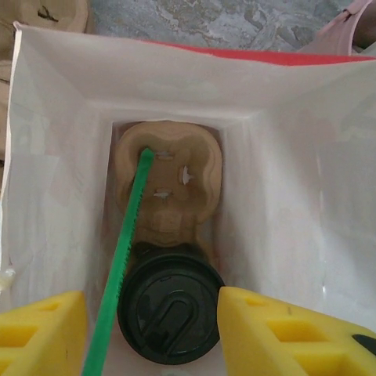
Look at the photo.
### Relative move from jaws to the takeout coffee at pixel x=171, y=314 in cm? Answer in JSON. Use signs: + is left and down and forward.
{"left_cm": -1.6, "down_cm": 11.2, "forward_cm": 9.7}

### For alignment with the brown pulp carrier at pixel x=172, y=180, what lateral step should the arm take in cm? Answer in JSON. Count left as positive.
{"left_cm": -2.5}

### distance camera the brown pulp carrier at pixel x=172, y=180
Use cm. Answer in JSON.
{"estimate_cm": 34.3}

